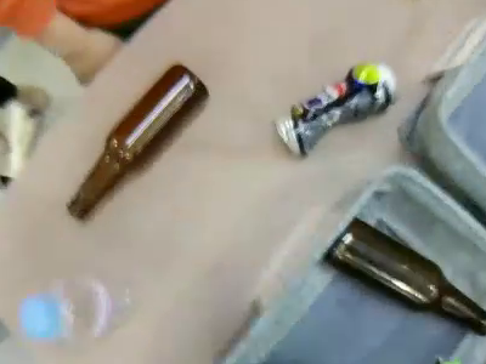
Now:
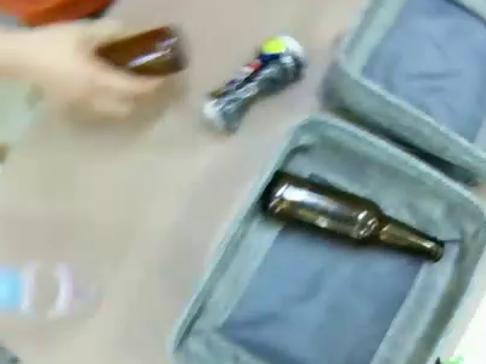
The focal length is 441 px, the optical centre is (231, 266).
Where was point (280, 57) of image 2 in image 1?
[373, 90]
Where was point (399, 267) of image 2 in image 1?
[444, 333]
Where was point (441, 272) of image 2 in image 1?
[482, 345]
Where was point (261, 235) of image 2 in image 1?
[315, 278]
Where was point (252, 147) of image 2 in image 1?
[320, 179]
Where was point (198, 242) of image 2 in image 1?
[247, 271]
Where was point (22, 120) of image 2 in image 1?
[55, 69]
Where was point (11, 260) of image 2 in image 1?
[38, 250]
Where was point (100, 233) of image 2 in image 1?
[141, 241]
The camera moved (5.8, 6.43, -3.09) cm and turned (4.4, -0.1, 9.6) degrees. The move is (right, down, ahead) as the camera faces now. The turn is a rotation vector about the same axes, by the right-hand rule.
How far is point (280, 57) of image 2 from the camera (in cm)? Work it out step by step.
In image 1: (373, 90)
Lens distortion: too large to triangulate
Estimated depth ≈ 44.0 cm
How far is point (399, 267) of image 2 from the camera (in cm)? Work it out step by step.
In image 1: (444, 333)
Lens distortion: too large to triangulate
Estimated depth ≈ 45.5 cm
